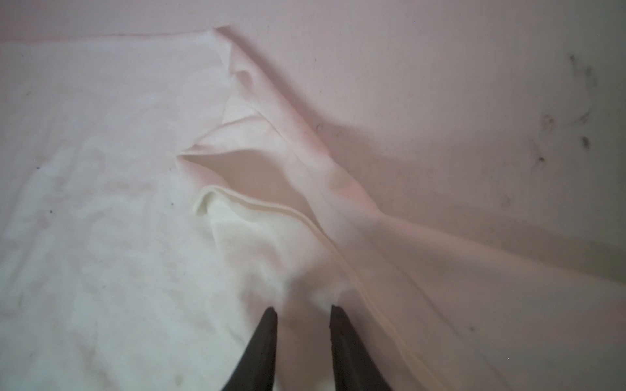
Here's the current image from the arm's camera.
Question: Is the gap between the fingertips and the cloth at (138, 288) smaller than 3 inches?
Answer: no

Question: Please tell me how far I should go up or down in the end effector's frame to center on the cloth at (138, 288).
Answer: down 1.0 inches

